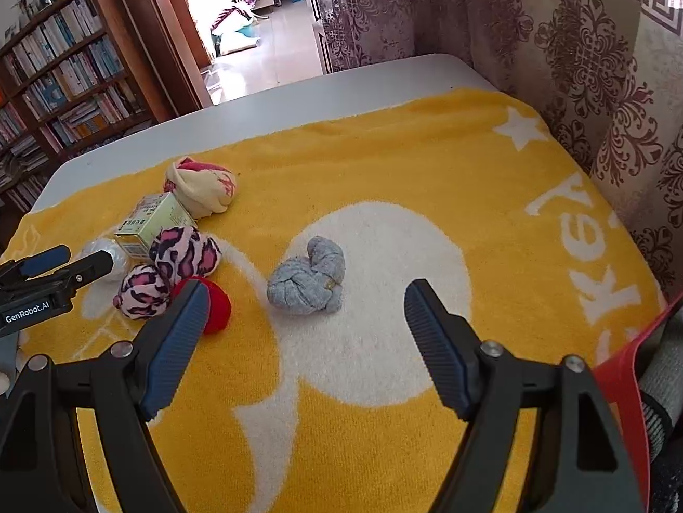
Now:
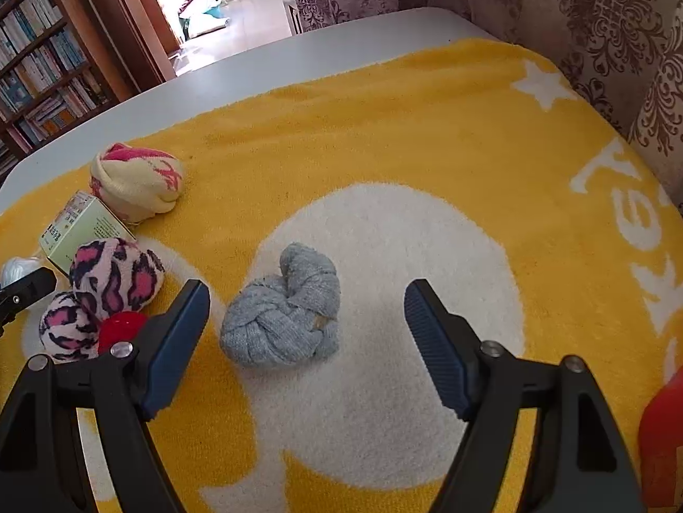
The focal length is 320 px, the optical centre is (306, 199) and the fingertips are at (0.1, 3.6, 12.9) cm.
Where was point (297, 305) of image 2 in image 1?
[317, 271]
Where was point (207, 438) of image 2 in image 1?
[244, 369]
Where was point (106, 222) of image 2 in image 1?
[178, 215]
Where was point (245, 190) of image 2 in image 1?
[282, 200]
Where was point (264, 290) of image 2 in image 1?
[296, 262]
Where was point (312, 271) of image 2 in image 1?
[328, 252]
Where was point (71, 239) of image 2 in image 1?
[153, 224]
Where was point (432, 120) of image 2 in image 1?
[424, 156]
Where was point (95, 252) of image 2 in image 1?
[176, 233]
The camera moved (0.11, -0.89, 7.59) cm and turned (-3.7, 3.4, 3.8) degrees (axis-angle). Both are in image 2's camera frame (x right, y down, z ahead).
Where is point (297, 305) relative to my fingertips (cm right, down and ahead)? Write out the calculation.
Same point in image 1: (317, 271)
Lens distortion: small
Corrected for the turn = (317, 271) rotated by (3.7, -3.4, -3.8) degrees = (302, 249)
Shift in y = 249 − 305 = -56 px
Pixels from centre = 249 − 199 = 50 px
Depth = (focal length × move down − pixels from centre × move ahead) ÷ shift = (320 × (-0.89) − 50 × 7.59) ÷ (-56) = (-284.8 − 379.5) ÷ (-56) = -664.3 ÷ (-56) = 11.9 cm
Right of the camera ≈ -0.3 cm
Down from the camera ≈ 4.1 cm
From the fingertips = (right, down, depth) − fingertips = (-0.3, 4.1, 11.9) − (0.1, 3.6, 12.9) = (-0.4, 0.5, -1.0) cm
Is that point where the fingertips would close? yes
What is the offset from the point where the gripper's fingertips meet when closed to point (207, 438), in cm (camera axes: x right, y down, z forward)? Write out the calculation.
Same point in image 1: (244, 369)
Lens distortion: too large to triangulate
Depth ≈ 11.0 cm
Right of the camera ≈ -4.5 cm
Down from the camera ≈ 10.8 cm
From the fingertips = (right, down, depth) − fingertips = (-4.5, 10.8, 11.0) − (0.1, 3.6, 12.9) = (-4.6, 7.2, -1.9) cm
Is that point where the fingertips would close? no
